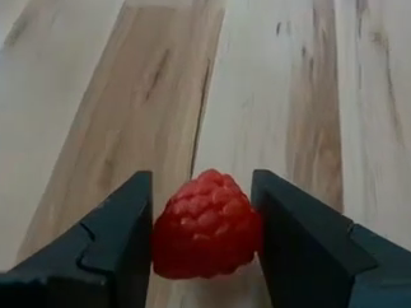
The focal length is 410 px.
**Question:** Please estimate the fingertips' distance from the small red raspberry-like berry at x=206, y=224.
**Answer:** Approximately 0.019 m.

